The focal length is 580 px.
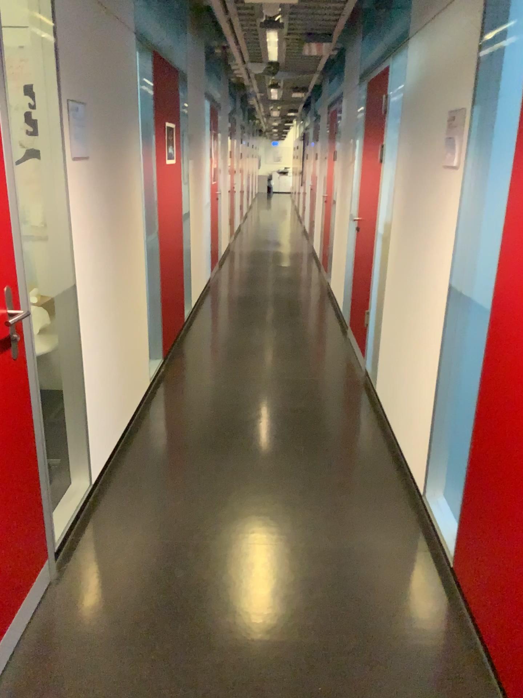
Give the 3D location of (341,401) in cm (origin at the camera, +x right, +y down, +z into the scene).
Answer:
(50, 33, 366)

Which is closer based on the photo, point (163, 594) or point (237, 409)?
point (163, 594)

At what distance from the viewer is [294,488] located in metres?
2.77

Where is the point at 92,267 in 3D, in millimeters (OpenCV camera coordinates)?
(-748, -361, 2550)

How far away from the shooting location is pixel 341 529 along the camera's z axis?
247cm

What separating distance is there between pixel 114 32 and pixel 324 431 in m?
2.31

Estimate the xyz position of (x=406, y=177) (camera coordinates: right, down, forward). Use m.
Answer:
(0.79, -0.93, 3.12)

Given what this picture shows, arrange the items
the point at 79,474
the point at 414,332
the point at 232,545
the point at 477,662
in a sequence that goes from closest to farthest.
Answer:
the point at 477,662
the point at 232,545
the point at 79,474
the point at 414,332

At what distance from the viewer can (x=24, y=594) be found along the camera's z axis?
183cm

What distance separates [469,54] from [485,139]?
0.32m

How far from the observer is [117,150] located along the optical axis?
2786 mm

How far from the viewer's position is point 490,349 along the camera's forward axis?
1.87 metres

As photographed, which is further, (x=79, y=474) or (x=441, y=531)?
(x=79, y=474)

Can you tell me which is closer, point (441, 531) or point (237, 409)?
point (441, 531)

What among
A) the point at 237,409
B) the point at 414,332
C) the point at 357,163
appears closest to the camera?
the point at 414,332

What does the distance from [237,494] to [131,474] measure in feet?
1.81

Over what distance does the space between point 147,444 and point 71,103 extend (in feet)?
5.72

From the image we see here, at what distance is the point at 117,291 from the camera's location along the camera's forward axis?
292 centimetres

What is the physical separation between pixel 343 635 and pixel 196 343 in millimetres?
3237

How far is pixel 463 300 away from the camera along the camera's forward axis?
2331 millimetres

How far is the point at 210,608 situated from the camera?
6.65 ft

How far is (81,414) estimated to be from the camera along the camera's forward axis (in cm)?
256

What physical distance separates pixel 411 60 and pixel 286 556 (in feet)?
8.31
